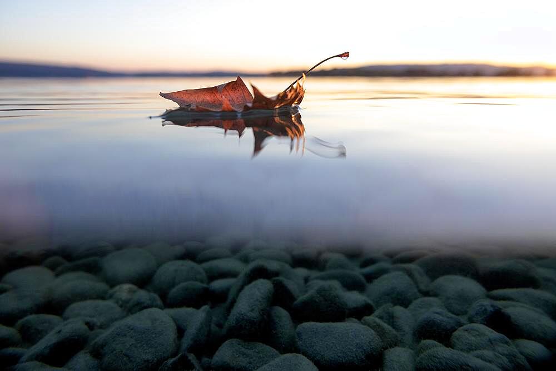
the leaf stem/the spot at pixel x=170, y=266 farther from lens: leaf stem
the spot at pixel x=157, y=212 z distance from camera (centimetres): 28.4
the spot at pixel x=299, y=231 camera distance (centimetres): 28.6
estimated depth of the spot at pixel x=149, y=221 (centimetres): 28.1
